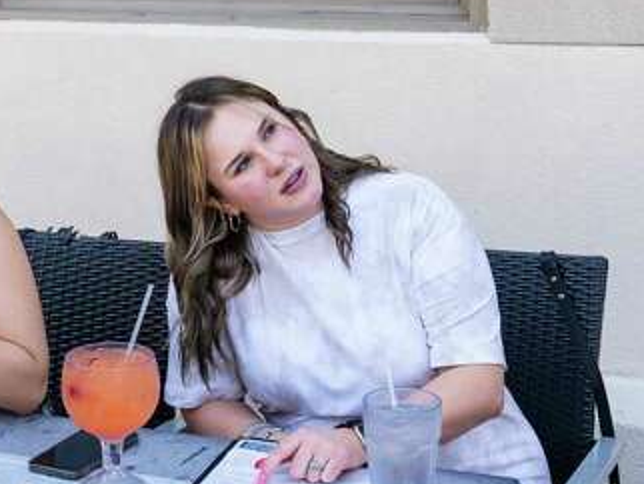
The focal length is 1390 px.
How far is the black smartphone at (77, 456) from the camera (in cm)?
210.0
